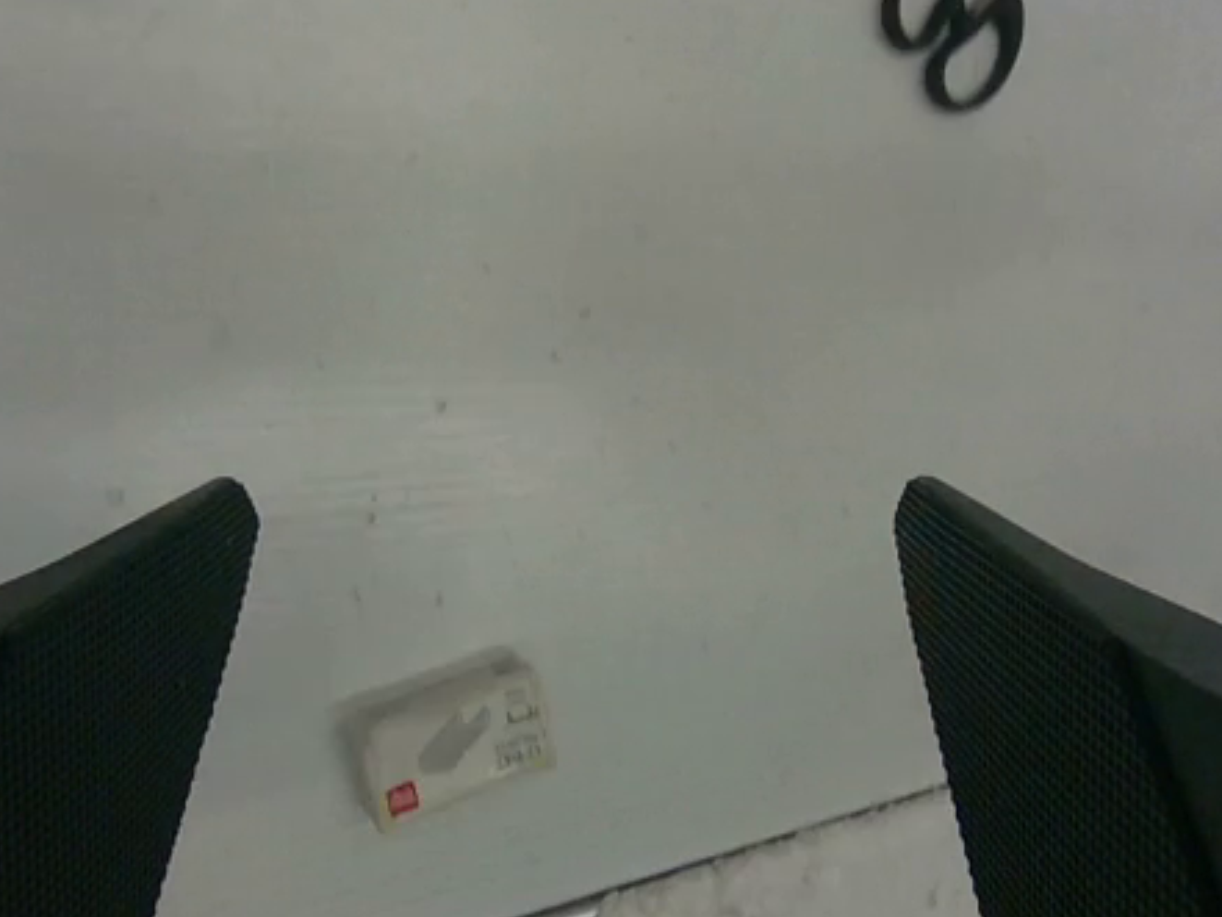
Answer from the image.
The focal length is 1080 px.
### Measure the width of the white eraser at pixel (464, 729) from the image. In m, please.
Around 0.034 m across.

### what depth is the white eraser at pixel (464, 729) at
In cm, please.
The camera is 30.0 cm from the white eraser at pixel (464, 729).

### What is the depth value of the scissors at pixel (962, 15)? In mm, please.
Roughly 363 mm from the viewpoint.

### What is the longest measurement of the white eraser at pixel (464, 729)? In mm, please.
About 51 mm.

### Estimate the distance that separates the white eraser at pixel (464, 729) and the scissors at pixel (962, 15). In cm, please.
That's roughly 27.9 cm.

